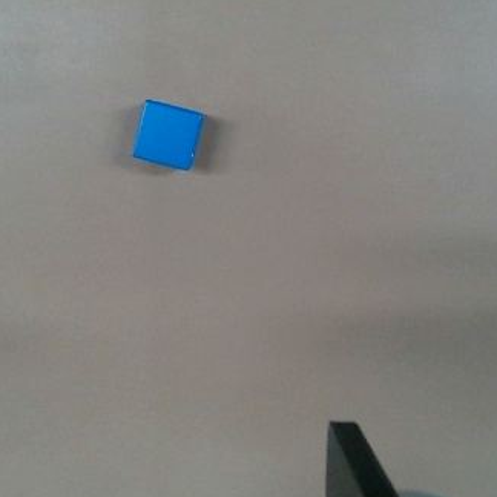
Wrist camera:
Is the block at (169, 129) beyond where the jaws end up after a 80 centimetres advance along their pointing direction? (Y/N) N
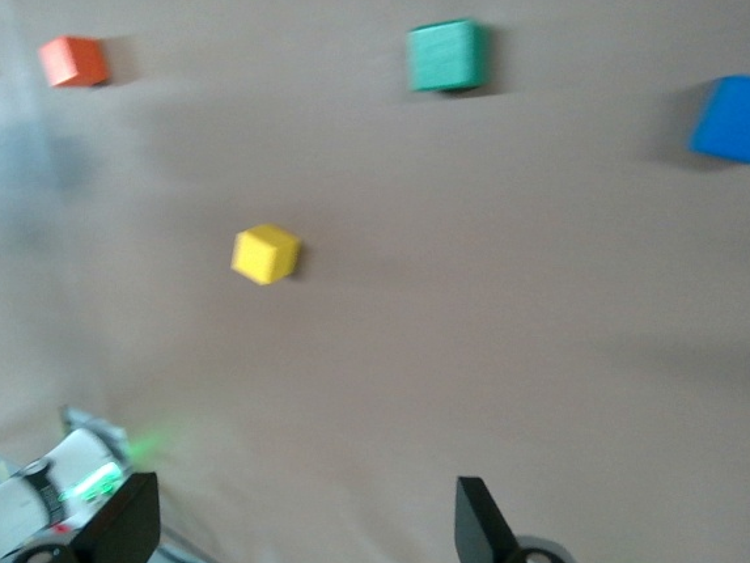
Is the green cube at (445, 53) beyond where the jaws end up after a 56 centimetres advance along their pointing direction? (Y/N) N
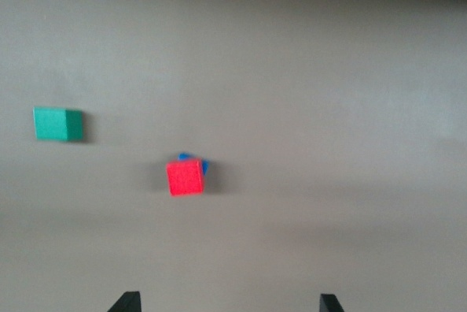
Is the red block at (185, 180) beyond where the jaws end up after a 56 centimetres advance along their pointing direction? (Y/N) N
